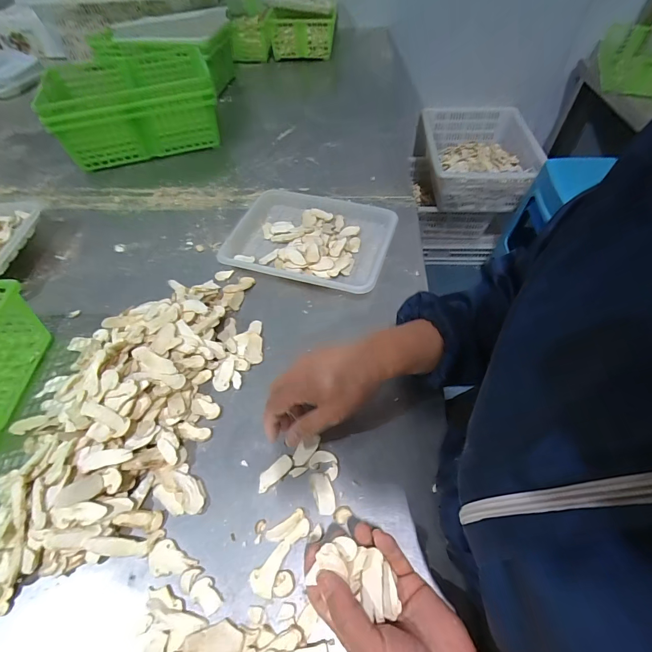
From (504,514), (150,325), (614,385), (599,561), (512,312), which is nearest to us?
(599,561)

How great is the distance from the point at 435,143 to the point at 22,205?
1.602 m

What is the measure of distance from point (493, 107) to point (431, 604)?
77.25 inches

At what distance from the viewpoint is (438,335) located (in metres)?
0.368

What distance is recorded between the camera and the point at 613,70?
1.154 meters

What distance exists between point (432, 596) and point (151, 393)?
13.96 inches

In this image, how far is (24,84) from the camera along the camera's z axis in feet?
3.701

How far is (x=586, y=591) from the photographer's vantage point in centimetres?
16.0

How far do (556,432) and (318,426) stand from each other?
0.227 metres

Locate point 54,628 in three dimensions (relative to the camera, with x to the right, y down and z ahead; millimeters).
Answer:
(-251, 279, 326)

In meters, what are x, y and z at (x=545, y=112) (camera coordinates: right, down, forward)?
(0.935, -0.910, 1.503)

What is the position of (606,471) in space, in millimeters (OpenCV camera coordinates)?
(133, 69, 167)

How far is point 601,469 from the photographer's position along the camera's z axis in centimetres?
16.9

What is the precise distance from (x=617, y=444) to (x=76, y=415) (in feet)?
1.651

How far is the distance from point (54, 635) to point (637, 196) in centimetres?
56.7

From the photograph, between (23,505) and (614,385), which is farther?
(23,505)

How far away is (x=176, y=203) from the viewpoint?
729mm

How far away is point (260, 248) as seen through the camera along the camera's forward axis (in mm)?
617

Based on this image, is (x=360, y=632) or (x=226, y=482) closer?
(x=360, y=632)

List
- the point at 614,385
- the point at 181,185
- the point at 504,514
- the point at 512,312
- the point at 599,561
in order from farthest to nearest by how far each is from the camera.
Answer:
the point at 181,185, the point at 512,312, the point at 504,514, the point at 614,385, the point at 599,561

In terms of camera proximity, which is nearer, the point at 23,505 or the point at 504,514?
the point at 504,514

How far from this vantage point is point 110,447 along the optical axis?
1.255 ft

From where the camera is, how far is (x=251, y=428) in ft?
1.408
